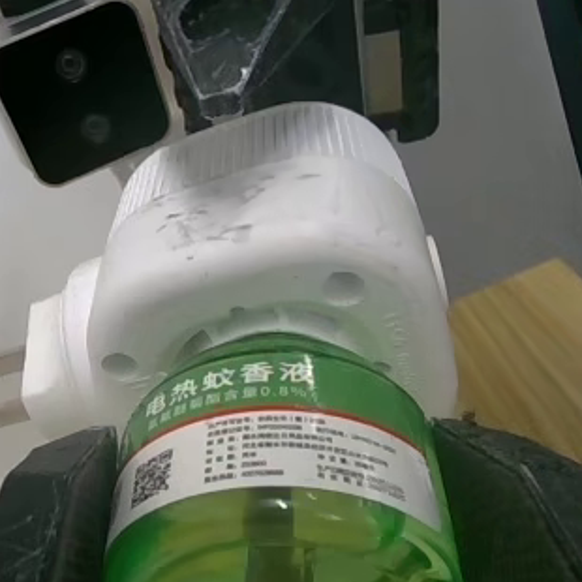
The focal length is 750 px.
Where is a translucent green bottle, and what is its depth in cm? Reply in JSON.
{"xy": [258, 513], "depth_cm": 7.2}
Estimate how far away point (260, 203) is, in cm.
10.0
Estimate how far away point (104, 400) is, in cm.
11.2
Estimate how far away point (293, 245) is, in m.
0.095
